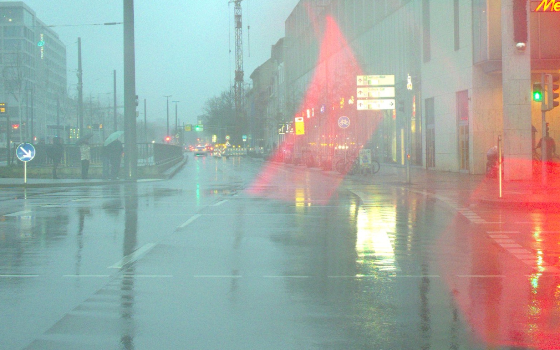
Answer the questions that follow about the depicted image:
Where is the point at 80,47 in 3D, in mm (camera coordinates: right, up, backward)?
(-6431, 4098, -39386)

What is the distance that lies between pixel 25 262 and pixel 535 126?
19.1 m

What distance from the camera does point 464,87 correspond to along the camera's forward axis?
5444 cm

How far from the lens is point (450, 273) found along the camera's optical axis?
185ft

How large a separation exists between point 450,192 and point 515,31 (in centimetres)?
1268

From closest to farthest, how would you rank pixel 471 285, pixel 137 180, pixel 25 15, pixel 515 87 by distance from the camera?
1. pixel 25 15
2. pixel 137 180
3. pixel 515 87
4. pixel 471 285

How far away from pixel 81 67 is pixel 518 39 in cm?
1630

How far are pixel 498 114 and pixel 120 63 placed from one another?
18121 mm

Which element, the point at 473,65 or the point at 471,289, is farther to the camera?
the point at 471,289

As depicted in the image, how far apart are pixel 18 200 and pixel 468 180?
55.2ft

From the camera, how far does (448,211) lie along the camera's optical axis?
56.5 meters

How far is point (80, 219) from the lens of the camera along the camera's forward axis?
1559 inches

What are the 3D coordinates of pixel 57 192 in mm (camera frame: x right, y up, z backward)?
(-7187, -564, -39546)

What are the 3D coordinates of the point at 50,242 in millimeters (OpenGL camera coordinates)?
(-7402, -2175, -39405)

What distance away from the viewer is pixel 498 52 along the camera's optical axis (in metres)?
48.3

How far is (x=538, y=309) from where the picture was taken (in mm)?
45088

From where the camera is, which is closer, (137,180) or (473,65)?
(137,180)

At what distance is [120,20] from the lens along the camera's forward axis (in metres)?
39.5

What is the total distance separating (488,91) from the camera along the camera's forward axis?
2004 inches

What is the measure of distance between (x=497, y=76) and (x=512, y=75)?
0.63 meters

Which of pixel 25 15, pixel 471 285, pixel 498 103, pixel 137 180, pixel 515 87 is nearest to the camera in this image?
pixel 25 15

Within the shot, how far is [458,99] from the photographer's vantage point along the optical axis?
56108 mm
